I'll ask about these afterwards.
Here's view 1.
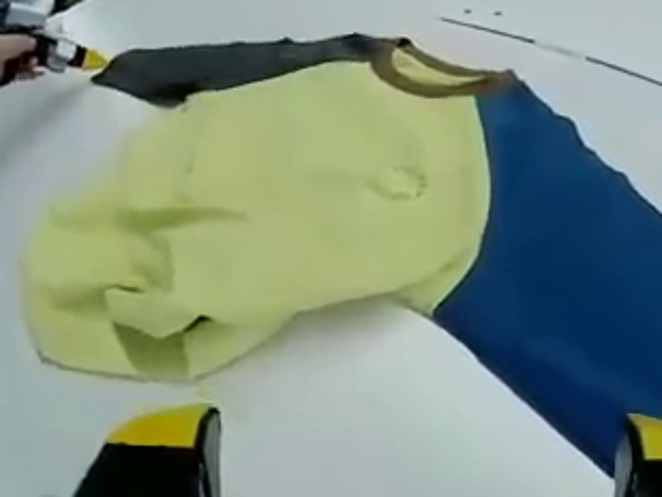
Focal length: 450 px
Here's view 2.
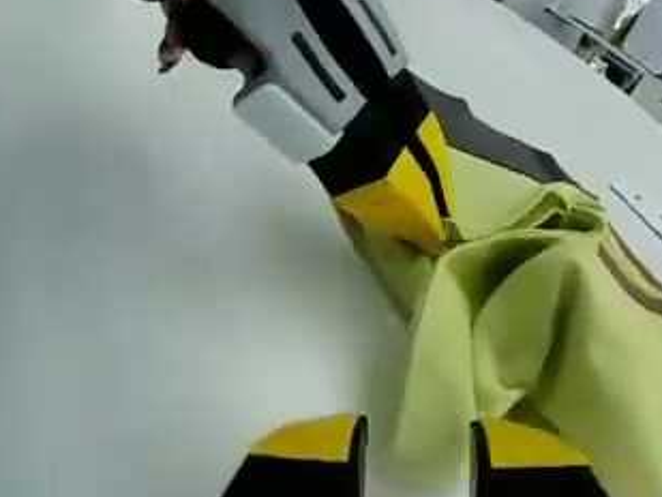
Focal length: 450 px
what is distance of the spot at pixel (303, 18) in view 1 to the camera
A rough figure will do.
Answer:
Depth: 21 in.
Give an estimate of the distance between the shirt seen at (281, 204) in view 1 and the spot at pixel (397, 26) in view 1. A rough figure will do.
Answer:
The distance is about 11 in.
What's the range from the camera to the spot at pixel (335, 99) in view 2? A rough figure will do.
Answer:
The depth is 5 in.
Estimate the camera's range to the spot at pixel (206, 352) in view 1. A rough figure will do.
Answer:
About 9 in from the camera.
